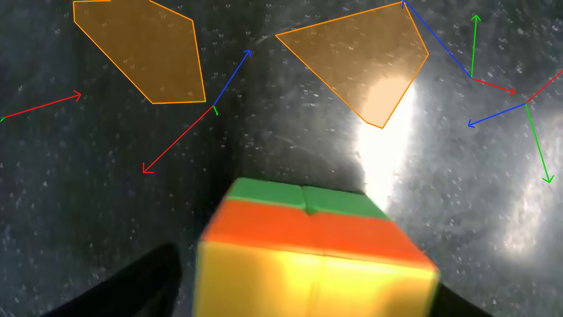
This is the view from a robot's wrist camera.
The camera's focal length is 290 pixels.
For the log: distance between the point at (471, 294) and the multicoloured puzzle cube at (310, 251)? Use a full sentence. Between the point at (471, 294) and the multicoloured puzzle cube at (310, 251), the distance is 97 millimetres.
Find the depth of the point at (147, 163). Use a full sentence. From the lens, the point at (147, 163) is about 111 millimetres away.
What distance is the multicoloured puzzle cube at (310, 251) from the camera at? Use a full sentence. Measured from the camera, the multicoloured puzzle cube at (310, 251) is 68 millimetres away.
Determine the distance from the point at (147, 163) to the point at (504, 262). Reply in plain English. Straight-line distance, the point at (147, 163) to the point at (504, 262): 149 millimetres.
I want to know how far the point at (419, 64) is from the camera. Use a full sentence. From the viewpoint of this photo, the point at (419, 64) is 104 millimetres away.
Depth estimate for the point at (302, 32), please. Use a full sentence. Along the camera's viewing axis, the point at (302, 32) is 102 millimetres out.
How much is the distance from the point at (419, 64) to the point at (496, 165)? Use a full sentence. The actual distance between the point at (419, 64) and the point at (496, 165) is close to 50 millimetres.
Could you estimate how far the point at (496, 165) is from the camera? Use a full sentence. The camera's distance to the point at (496, 165) comes out to 110 millimetres.
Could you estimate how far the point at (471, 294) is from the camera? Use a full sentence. From the viewpoint of this photo, the point at (471, 294) is 120 millimetres away.
